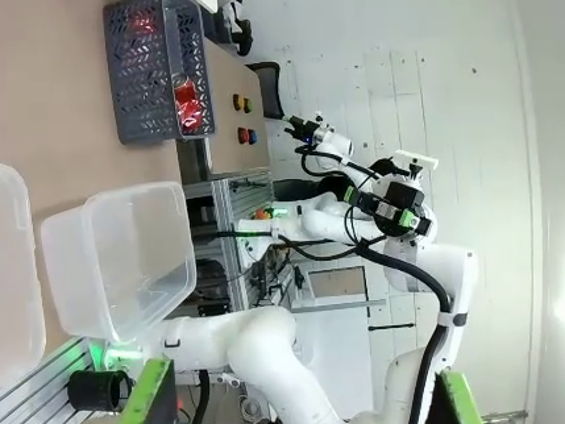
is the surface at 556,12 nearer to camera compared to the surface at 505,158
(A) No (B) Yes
B
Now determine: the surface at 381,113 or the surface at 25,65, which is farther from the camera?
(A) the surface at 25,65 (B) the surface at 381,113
B
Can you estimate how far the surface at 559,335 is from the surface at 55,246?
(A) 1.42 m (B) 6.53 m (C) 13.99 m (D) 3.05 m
D
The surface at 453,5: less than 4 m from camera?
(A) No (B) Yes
B
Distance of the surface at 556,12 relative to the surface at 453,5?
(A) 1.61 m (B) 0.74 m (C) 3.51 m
B
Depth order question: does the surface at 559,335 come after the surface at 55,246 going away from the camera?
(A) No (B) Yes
B
